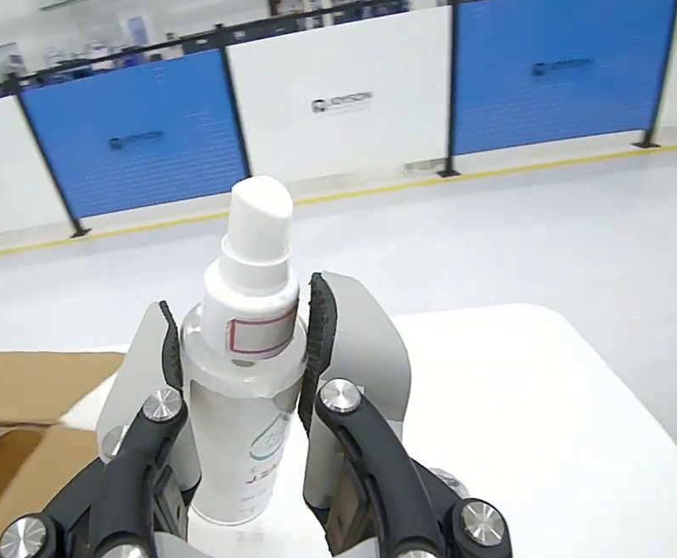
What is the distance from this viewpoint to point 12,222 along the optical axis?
2876 mm

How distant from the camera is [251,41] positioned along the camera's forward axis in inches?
98.74

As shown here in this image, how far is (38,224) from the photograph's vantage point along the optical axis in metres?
2.90

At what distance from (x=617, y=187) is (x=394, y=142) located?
53.86 inches

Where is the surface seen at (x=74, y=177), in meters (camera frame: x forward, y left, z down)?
(2.779, 1.928, -0.732)

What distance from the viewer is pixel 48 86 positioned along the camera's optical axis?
2491mm

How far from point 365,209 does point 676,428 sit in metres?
1.91

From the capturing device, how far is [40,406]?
0.29m

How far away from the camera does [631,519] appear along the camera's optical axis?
0.34 metres

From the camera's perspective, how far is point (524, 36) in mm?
2656

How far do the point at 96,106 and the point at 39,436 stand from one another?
2979mm

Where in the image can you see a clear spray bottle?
[257,268]

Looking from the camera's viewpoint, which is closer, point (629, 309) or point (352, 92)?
point (629, 309)

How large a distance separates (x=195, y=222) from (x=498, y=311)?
102.58 inches

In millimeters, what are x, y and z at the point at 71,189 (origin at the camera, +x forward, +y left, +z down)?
(2816, 1975, -655)

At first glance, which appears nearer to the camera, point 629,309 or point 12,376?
point 12,376

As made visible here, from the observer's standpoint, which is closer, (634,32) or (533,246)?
(533,246)

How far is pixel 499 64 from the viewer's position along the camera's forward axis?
8.921 feet
